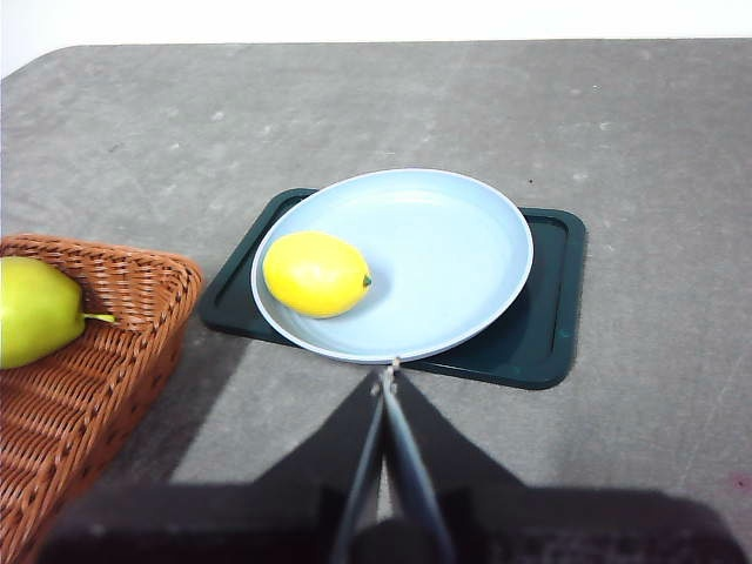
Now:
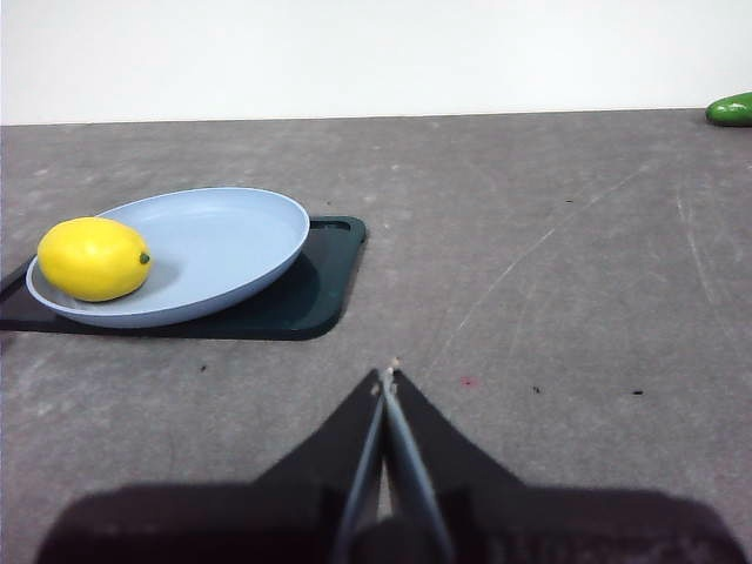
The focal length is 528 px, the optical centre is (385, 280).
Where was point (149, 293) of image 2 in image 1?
[365, 309]
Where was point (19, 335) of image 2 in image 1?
[248, 343]
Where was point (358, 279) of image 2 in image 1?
[584, 305]
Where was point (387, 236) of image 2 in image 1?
[610, 241]
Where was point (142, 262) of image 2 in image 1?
[364, 285]
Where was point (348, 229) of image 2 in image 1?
[564, 231]
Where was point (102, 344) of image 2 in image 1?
[329, 366]
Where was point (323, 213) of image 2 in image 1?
[528, 198]
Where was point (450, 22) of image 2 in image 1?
out of view
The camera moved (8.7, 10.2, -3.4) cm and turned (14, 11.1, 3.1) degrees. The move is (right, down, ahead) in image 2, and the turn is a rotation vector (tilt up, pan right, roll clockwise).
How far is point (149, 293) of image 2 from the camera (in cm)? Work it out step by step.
In image 1: (365, 309)
Lens distortion: small
With the camera's turn undone = (365, 309) rotated by (-14, -11.1, -3.1) degrees = (262, 450)
Shift in y = 450 - 293 = 157 px
Pixels from centre = 450 - 280 = 170 px
Depth = (focal length * move down - pixels from centre * move ahead) / shift = (528 * 10.2 - 170 * (-3.4)) / 157 = (5385.6 - (-578)) / 157 = 5963.6 / 157 = 38.0 cm
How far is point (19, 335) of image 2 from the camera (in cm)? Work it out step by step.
In image 1: (248, 343)
Lens distortion: small
With the camera's turn undone = (248, 343) rotated by (-14, -11.1, -3.1) degrees = (125, 503)
Shift in y = 503 - 335 = 168 px
Pixels from centre = 503 - 280 = 223 px
Depth = (focal length * move down - pixels from centre * move ahead) / shift = (528 * 10.2 - 223 * (-3.4)) / 168 = (5385.6 - (-758.2)) / 168 = 6143.8 / 168 = 36.6 cm
